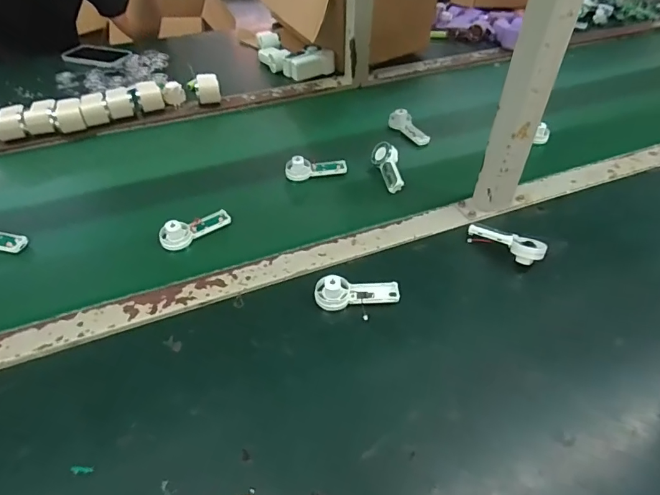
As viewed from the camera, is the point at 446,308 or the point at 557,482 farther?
the point at 446,308

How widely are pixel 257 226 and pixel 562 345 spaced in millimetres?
407

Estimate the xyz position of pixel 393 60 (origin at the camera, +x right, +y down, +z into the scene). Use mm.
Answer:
(135, -399, 956)

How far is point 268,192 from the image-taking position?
67.5 centimetres

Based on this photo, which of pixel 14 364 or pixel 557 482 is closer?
pixel 557 482

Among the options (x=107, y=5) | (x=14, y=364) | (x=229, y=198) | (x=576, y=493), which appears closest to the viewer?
(x=576, y=493)

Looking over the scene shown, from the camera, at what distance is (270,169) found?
2.310 ft

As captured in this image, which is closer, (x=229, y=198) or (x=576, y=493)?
(x=576, y=493)

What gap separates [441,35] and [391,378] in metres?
0.919

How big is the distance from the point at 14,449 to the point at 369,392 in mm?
316

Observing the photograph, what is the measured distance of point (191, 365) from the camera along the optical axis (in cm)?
45.5

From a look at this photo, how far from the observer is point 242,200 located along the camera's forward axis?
0.657 meters

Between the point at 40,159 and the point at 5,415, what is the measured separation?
1.592ft

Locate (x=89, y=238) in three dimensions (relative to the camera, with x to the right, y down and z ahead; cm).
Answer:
(-31.4, -1.2, 58.5)

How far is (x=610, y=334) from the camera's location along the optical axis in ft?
1.560

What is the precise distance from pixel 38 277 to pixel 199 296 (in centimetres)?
23.2

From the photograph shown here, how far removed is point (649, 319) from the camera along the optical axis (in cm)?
49.5

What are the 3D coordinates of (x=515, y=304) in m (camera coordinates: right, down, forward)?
(0.206, 0.063, 0.496)

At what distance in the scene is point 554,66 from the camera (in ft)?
1.574

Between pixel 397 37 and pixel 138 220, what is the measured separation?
645 mm

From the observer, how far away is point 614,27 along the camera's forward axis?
3.682ft

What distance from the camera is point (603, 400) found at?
429mm

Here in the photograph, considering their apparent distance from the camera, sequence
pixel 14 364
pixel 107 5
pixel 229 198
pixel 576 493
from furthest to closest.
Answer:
pixel 107 5
pixel 229 198
pixel 14 364
pixel 576 493
